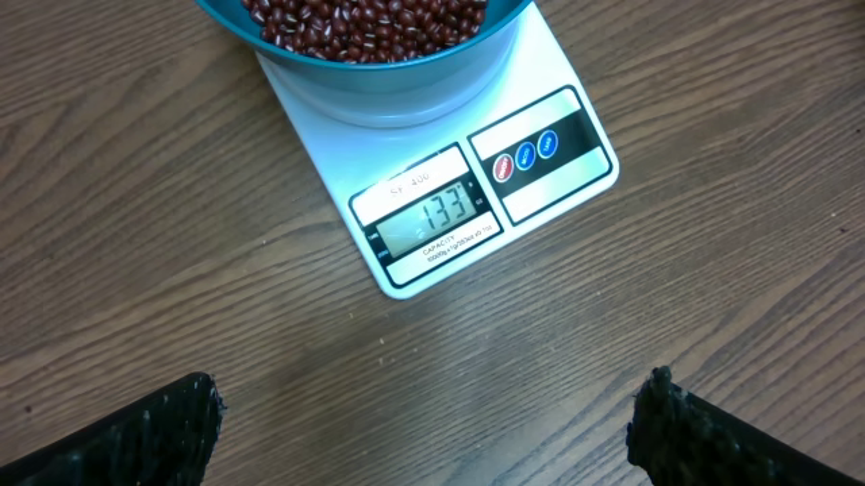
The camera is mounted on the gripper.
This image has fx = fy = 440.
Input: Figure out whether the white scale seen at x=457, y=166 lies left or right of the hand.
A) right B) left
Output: A
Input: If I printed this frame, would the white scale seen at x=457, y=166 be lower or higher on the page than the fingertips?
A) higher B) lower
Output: A
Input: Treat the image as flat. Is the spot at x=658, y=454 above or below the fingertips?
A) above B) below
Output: B
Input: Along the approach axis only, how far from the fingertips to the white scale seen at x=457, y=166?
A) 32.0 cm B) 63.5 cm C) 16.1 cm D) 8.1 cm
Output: C
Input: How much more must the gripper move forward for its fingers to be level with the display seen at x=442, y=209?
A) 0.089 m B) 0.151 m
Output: B
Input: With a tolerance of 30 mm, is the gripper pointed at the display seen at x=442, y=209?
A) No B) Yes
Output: B
